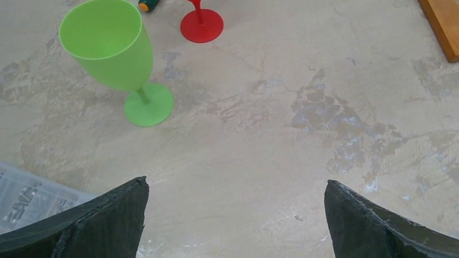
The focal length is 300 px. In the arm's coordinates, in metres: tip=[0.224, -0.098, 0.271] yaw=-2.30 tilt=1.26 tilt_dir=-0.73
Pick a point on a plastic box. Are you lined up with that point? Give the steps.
Plastic box: at (5, 199)
Going straight down, the gripper lands at: (245, 237)
Error right in the image: about -0.316 m
Error up in the image: about 0.044 m
Image right, in the arm's axes = (cos(yaw), sin(yaw)) = (cos(-2.30), sin(-2.30)) = (-0.666, -0.746)
Image up, in the arm's axes = (-sin(yaw), cos(yaw)) = (0.746, -0.666)
Move = error right * image right + error up * image up = -0.316 * (-0.666, -0.746) + 0.044 * (0.746, -0.666) = (0.243, 0.206) m
New position = tip + move = (0.224, -0.098) + (0.243, 0.206) = (0.467, 0.108) m
Distance to move = sqrt(0.243^2 + 0.206^2) = 0.319 m
Lined up (within 0.02 m)? 0.319 >= 0.02, so no
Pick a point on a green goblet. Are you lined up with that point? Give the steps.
Green goblet: at (103, 35)
Going straight down, the gripper lands at: (245, 237)
Error right in the image: about -0.168 m
Error up in the image: about 0.212 m
Image right, in the arm's axes = (cos(yaw), sin(yaw)) = (cos(-2.30), sin(-2.30)) = (-0.666, -0.746)
Image up, in the arm's axes = (-sin(yaw), cos(yaw)) = (0.746, -0.666)
Move = error right * image right + error up * image up = -0.168 * (-0.666, -0.746) + 0.212 * (0.746, -0.666) = (0.270, -0.016) m
New position = tip + move = (0.224, -0.098) + (0.270, -0.016) = (0.494, -0.114) m
Distance to move = sqrt(0.270^2 + (-0.016)^2) = 0.270 m
Lined up (within 0.02 m)? 0.270 >= 0.02, so no
